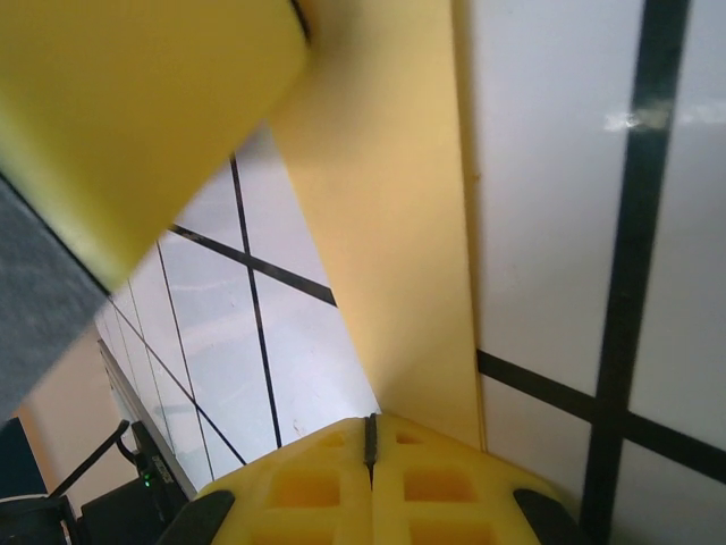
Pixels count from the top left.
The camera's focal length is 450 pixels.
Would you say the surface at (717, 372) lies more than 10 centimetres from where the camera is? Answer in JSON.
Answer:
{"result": false}
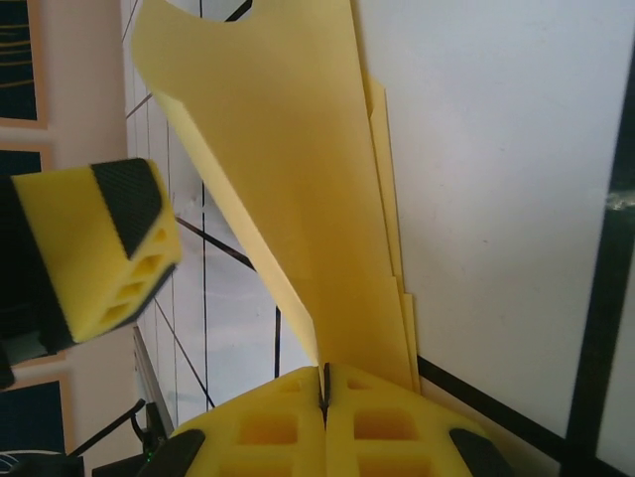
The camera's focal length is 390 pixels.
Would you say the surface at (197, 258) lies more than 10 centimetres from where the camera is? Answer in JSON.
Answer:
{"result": true}
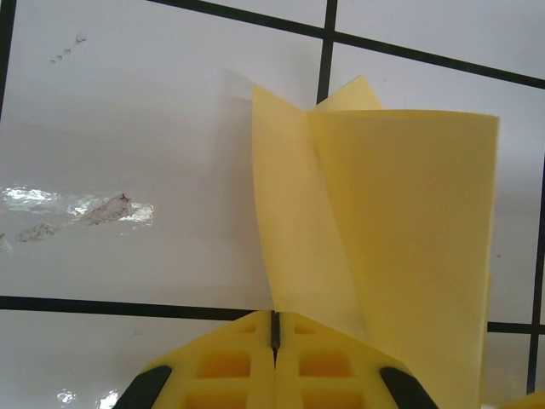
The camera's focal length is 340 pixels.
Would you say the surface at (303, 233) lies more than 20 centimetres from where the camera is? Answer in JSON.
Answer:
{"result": false}
